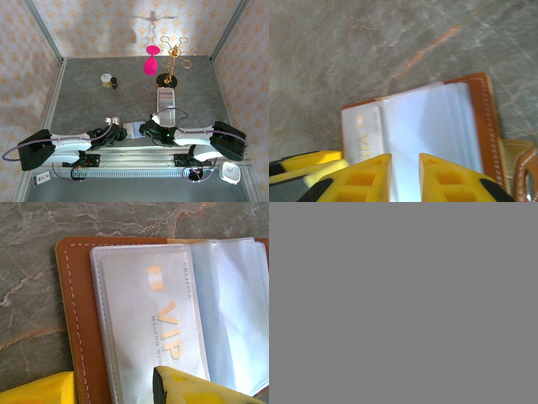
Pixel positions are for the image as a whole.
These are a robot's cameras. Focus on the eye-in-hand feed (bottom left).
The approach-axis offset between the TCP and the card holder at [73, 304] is 1.0cm.
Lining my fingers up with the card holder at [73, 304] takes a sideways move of 1.7cm left.
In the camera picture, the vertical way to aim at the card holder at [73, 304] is up.
